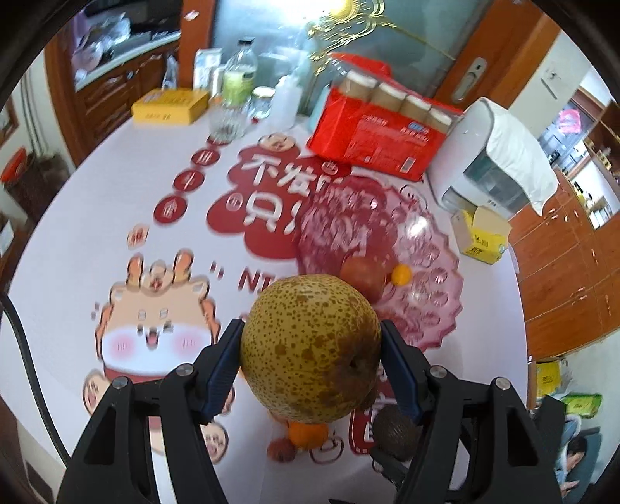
Prompt: Range to pixel (119, 194)?
A) 0.150 metres
B) 0.623 metres
C) 0.306 metres
D) 0.074 metres
Response: C) 0.306 metres

Prompt: Range to pixel (357, 155)?
A) 0.639 metres
B) 0.318 metres
C) 0.225 metres
D) 0.451 metres
Response: D) 0.451 metres

Prompt: Range to pixel (170, 271)?
A) 0.134 metres
B) 0.282 metres
C) 0.063 metres
D) 0.030 metres
Response: B) 0.282 metres

Prompt: Range to pixel (258, 240)?
A) 0.243 metres
B) 0.124 metres
C) 0.173 metres
D) 0.340 metres
Response: D) 0.340 metres

Prompt: Range to pixel (351, 258)?
A) 0.181 metres
B) 0.299 metres
C) 0.492 metres
D) 0.810 metres
Response: B) 0.299 metres

Prompt: Range to pixel (319, 108)?
A) 0.459 metres
B) 1.604 metres
C) 0.858 metres
D) 2.998 metres
Response: A) 0.459 metres

Prompt: How far away does pixel (104, 244) sit from the point where this was shot?
A) 0.725 metres
B) 0.264 metres
C) 0.370 metres
D) 0.518 metres
Response: B) 0.264 metres

